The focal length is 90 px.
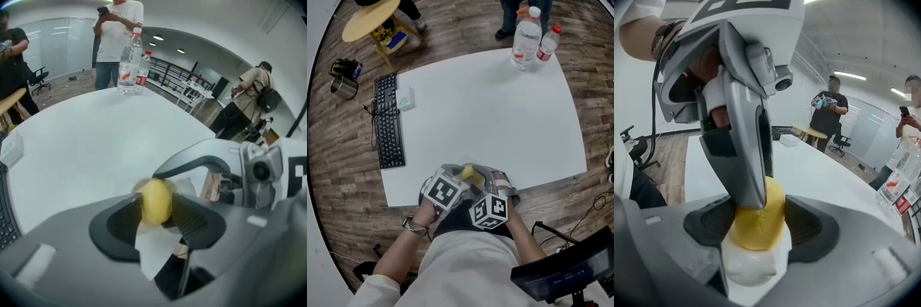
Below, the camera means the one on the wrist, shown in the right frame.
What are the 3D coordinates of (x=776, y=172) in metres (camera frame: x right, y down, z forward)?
(0.026, 0.058, 0.264)

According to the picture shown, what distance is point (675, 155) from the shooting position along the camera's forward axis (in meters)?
1.037

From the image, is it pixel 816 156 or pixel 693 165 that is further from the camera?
pixel 816 156

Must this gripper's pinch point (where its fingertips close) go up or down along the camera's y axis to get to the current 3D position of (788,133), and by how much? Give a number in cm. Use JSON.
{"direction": "up", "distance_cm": 17.6}

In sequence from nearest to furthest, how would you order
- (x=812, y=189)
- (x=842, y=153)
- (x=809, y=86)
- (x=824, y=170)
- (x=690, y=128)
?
1. (x=812, y=189)
2. (x=824, y=170)
3. (x=690, y=128)
4. (x=842, y=153)
5. (x=809, y=86)

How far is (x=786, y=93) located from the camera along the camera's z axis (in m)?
3.047

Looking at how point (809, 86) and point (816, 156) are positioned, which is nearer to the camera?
point (816, 156)

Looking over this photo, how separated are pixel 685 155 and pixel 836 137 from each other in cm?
416.6

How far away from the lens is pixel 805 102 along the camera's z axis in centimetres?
395.4

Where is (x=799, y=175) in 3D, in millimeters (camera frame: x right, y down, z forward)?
(99, 69, 275)

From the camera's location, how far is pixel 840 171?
1.160ft

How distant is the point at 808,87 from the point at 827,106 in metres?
3.457

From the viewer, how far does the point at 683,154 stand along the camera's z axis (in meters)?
1.107

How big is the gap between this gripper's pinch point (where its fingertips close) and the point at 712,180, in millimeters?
132

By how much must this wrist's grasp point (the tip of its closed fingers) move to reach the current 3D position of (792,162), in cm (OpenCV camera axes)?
(11.1, -1.8, 22.5)

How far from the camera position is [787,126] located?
4108mm

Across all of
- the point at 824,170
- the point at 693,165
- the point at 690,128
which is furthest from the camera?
the point at 690,128

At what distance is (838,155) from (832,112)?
86.14 inches

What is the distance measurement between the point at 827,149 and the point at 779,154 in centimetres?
323.4

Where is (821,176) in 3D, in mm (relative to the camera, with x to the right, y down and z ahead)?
(190, 82, 294)

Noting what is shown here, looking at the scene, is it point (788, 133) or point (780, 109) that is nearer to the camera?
point (788, 133)

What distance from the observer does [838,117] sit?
1174 mm

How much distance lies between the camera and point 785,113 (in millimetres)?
3611

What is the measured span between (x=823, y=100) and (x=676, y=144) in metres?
2.714

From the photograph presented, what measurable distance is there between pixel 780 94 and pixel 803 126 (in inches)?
91.75

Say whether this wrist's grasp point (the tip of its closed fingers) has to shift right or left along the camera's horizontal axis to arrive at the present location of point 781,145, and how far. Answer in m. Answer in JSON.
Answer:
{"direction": "right", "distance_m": 0.086}

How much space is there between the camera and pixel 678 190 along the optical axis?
673mm
